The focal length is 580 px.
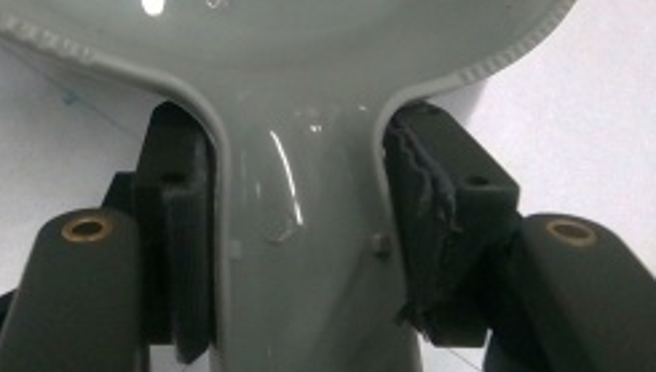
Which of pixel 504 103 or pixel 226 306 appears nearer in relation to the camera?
pixel 226 306

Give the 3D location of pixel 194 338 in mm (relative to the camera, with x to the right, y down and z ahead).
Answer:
(-20, 23, 84)

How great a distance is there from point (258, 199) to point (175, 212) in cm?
1.9

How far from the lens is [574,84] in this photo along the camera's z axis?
0.568 feet

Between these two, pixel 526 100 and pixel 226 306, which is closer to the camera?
pixel 226 306

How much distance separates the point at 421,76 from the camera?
4.40 inches

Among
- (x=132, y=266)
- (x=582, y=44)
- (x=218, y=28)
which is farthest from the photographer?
(x=582, y=44)

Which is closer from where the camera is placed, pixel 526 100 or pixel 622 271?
pixel 622 271

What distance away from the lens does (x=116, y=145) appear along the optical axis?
0.382ft

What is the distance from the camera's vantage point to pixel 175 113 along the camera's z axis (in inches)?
3.88

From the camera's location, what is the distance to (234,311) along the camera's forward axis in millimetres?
87

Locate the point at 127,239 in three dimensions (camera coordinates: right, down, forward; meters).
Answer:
(-0.026, 0.007, 0.073)

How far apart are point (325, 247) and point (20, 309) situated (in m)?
0.048

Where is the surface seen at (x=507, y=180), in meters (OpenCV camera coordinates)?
(0.024, -0.001, 0.084)

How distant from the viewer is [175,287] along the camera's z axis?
80mm

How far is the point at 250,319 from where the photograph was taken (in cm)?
8.7

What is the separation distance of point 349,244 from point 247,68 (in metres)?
0.042

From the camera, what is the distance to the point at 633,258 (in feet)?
0.255

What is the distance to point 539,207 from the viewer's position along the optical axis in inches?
6.35

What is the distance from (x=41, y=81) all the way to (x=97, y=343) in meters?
0.076

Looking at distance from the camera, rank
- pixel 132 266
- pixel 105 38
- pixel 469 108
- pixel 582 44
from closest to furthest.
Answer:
pixel 132 266, pixel 105 38, pixel 469 108, pixel 582 44
